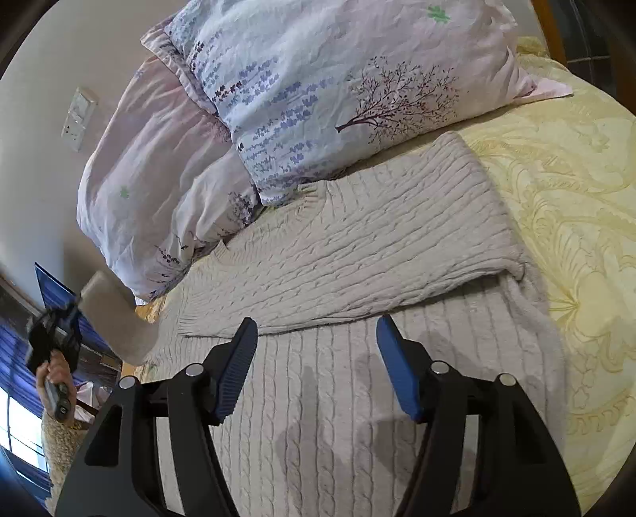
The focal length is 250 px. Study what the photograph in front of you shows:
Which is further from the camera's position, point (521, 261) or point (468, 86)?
point (468, 86)

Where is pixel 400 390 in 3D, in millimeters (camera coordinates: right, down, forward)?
(31, 49, 79)

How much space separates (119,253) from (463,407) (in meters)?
0.57

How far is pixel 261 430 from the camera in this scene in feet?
0.52

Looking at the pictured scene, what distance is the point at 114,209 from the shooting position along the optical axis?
328mm

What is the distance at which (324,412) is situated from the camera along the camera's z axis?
0.468 feet

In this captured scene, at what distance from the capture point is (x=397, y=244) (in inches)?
6.96

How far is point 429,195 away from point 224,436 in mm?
278

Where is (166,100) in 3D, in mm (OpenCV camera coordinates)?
(-226, -236, 259)

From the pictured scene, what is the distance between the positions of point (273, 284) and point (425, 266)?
0.16 m

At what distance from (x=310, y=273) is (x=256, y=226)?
0.16 m

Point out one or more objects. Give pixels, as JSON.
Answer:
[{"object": "yellow patterned bedspread", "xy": [576, 198]}, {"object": "grey cable-knit sweater", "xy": [350, 254]}, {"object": "wall socket", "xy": [78, 119]}, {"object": "raised sleeve", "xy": [115, 313]}]

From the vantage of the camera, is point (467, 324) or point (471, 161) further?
point (471, 161)

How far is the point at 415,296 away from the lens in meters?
0.14

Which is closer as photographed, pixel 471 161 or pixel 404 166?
pixel 471 161

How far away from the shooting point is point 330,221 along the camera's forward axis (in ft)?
0.81

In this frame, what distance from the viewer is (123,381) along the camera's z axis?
5.9 cm

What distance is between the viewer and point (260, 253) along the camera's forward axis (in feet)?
0.99
